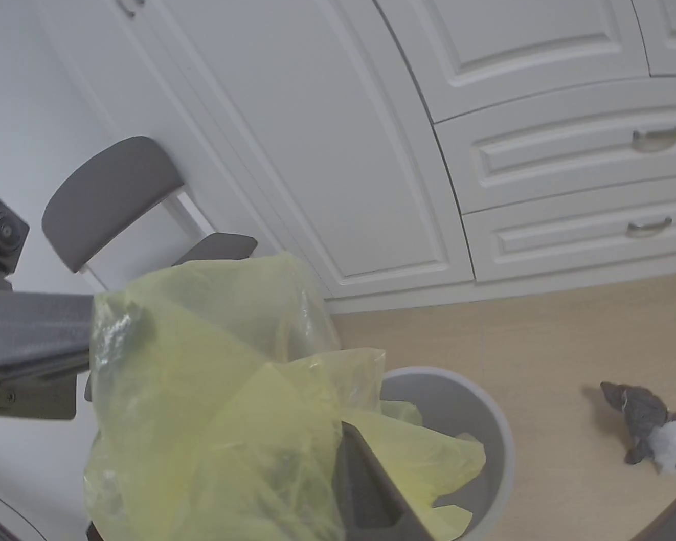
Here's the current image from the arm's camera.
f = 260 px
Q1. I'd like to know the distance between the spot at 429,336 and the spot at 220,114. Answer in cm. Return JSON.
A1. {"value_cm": 70.7}

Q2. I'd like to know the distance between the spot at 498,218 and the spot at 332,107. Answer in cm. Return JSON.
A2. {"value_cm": 37.3}

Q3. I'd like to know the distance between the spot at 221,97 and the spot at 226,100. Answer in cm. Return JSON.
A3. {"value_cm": 1.4}

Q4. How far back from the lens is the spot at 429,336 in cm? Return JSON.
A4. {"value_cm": 63.2}

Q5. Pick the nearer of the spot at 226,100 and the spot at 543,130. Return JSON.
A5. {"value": "spot at 543,130"}

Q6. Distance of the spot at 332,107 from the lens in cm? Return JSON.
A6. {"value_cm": 43.6}

